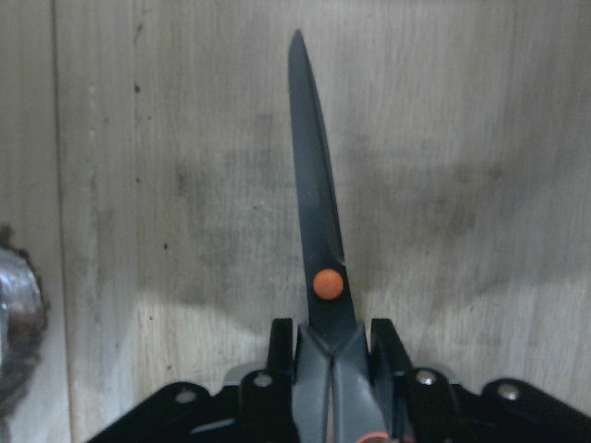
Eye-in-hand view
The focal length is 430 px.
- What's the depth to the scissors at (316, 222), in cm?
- 14.1 centimetres.
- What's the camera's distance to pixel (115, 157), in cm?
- 12.8 centimetres.
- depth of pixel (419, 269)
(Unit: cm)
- 15.8 centimetres.
